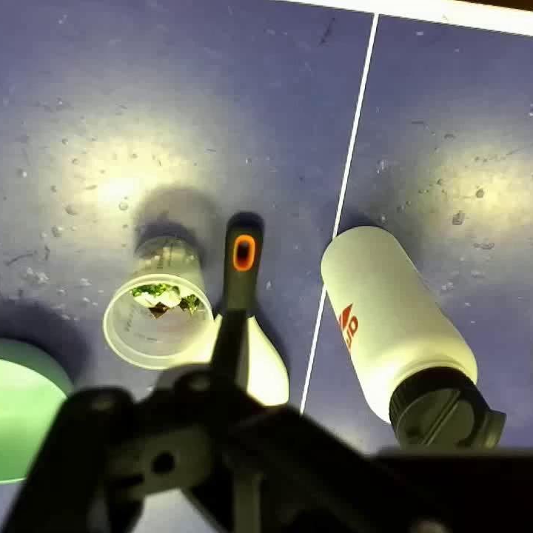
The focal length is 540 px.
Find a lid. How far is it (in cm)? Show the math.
Pixel: (443, 419)
Opposite edges: (389, 408), (489, 408)
Size in pixels = 489 - 389 = 100 px
True size ≈ 6.9 cm
Depth = focal length · true size / size in pixels = 540 · 6.9 / 100 = 37.3 cm
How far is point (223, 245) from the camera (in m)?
0.562
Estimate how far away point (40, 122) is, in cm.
48.0
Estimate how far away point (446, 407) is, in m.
0.372
